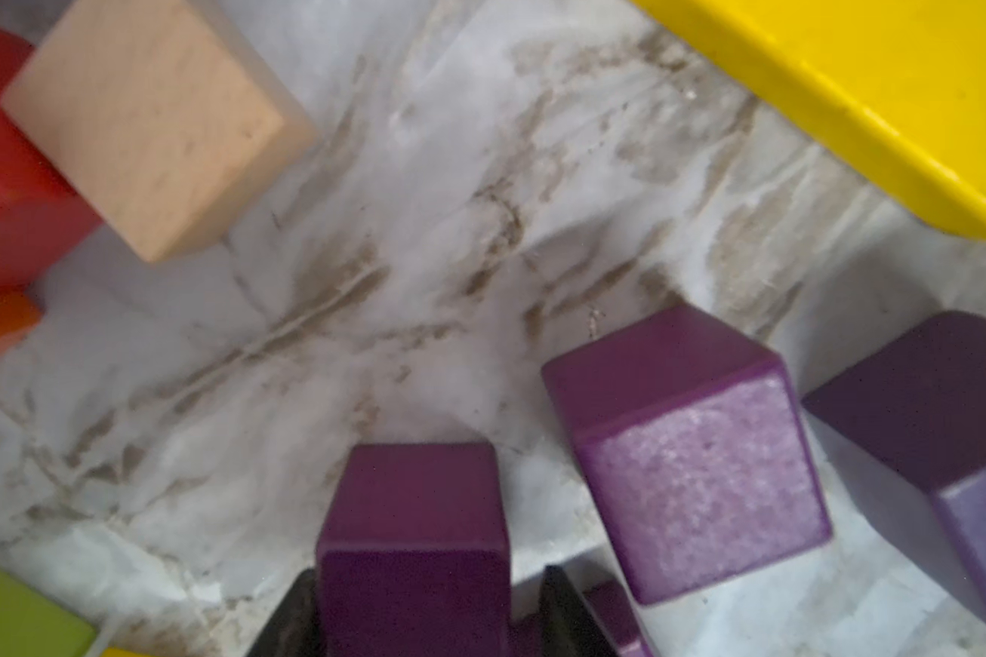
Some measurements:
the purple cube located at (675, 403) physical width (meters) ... 0.03
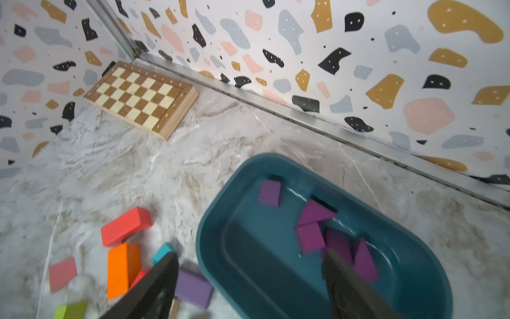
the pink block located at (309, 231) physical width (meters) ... 0.03
